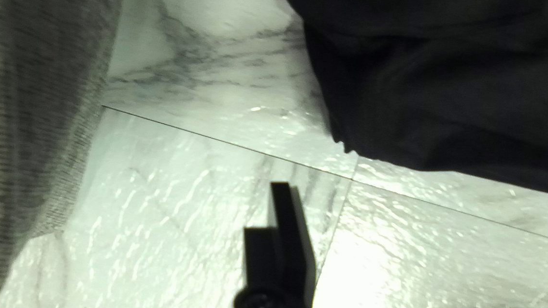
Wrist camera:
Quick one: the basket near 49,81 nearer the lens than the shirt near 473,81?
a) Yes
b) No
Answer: a
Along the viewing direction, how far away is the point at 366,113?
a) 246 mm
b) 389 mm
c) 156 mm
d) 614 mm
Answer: a
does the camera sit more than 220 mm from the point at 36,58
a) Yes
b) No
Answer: b
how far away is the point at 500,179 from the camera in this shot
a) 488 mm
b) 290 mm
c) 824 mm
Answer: b
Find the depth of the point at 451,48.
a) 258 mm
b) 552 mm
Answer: a
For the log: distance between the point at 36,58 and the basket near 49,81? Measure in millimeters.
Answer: 7 mm
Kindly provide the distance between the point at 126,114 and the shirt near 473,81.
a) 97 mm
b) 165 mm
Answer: b
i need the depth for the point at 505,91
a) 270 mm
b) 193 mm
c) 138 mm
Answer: a
